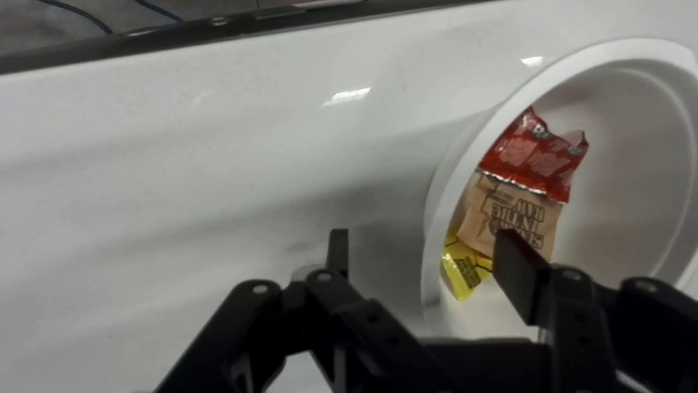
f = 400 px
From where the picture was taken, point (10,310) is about 6.1 in away.
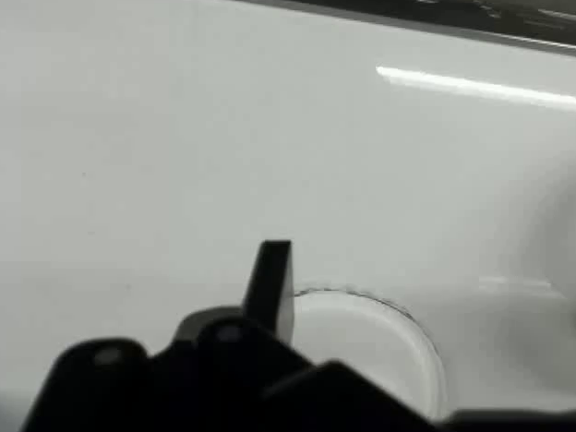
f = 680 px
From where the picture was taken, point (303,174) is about 13.4 in away.
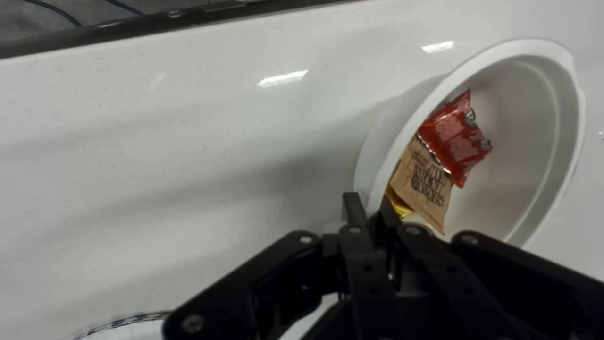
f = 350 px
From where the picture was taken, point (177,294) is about 8.0 in away.
